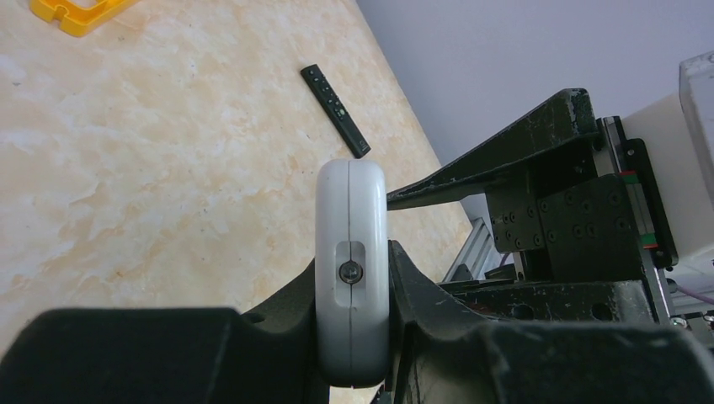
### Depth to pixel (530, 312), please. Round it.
16 cm

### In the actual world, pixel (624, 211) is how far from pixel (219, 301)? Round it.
29 cm

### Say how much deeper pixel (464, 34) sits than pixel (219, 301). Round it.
44 cm

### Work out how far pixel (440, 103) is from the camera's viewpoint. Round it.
81 cm

